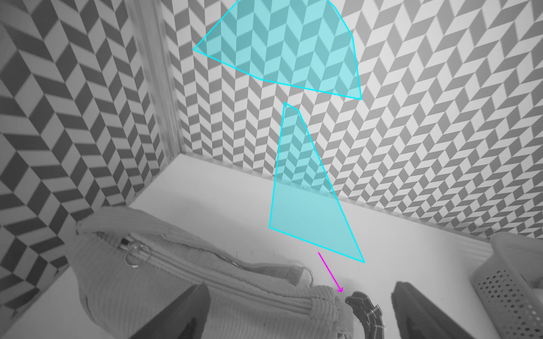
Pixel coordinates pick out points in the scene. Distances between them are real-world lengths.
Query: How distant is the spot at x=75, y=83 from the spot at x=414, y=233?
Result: ~65.5 centimetres
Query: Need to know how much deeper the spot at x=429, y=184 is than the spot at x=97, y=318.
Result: Looks like 24.2 centimetres.
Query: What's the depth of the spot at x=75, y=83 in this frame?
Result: 24.4 centimetres from the camera.
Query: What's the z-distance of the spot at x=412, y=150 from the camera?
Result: I'd say 37.8 centimetres.
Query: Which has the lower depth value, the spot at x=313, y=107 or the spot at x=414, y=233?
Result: The spot at x=313, y=107 is in front.
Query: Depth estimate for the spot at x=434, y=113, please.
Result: Roughly 33.1 centimetres.
